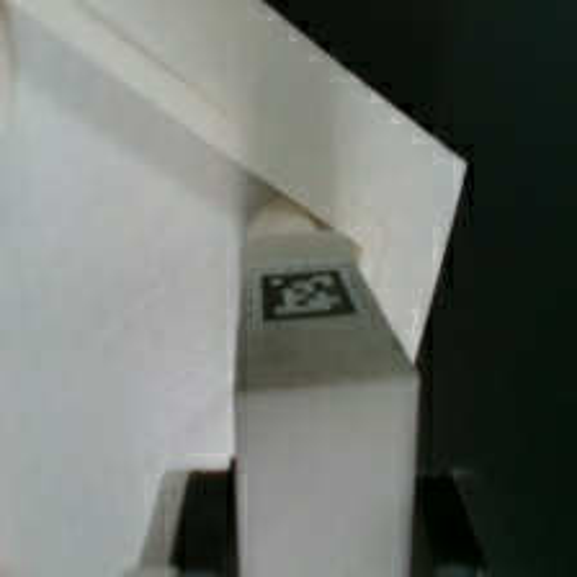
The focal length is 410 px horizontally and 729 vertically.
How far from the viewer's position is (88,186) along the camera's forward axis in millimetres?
147

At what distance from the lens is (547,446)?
19.2cm

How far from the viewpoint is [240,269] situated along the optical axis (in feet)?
0.524

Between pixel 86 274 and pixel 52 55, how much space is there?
0.145ft

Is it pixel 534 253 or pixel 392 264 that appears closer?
pixel 392 264

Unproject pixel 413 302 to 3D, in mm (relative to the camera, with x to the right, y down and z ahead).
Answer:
(42, 4, 143)

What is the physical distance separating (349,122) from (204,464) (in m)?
0.100

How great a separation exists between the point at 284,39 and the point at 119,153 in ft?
0.218

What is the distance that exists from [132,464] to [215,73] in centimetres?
10.0

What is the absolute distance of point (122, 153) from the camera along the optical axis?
0.483 feet

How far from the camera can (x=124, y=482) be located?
0.554ft

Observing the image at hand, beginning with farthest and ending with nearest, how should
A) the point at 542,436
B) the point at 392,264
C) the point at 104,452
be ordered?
the point at 542,436, the point at 104,452, the point at 392,264

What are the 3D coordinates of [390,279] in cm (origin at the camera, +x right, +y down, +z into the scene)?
(3.4, -0.1, 14.0)

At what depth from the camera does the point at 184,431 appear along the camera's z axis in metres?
0.168

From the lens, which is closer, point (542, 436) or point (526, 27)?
point (526, 27)

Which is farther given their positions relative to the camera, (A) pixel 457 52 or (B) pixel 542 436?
(B) pixel 542 436

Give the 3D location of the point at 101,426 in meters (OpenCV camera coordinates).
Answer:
(-0.076, 0.032, 0.163)

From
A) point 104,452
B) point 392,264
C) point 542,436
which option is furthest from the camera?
point 542,436

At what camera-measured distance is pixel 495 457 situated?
0.190 metres

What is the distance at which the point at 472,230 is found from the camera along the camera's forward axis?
16.9 cm

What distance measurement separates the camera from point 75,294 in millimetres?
153

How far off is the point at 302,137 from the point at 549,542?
0.577 ft
